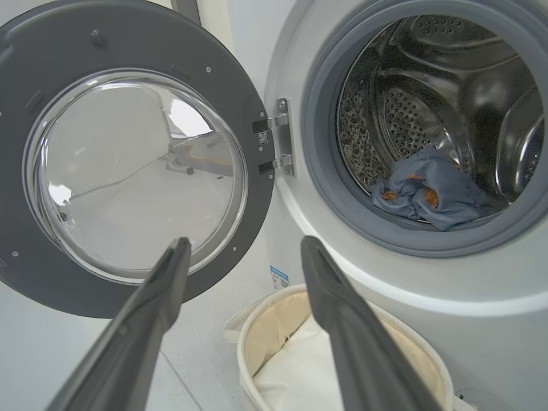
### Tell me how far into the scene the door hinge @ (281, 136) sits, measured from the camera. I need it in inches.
About 20.4 inches

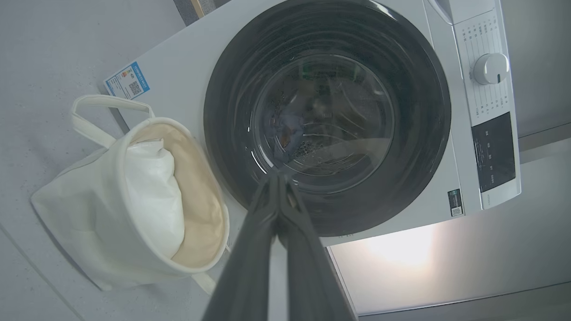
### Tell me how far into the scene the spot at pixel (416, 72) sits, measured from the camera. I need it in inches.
About 15.8 inches

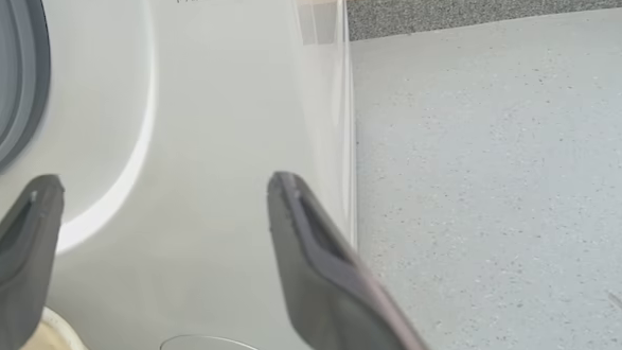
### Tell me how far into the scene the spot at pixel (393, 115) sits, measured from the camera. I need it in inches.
About 32.4 inches

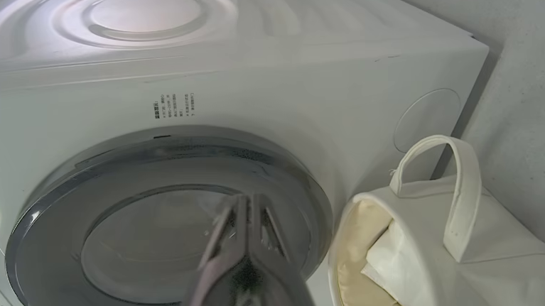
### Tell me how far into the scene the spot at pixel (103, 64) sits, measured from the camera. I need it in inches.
About 13.2 inches

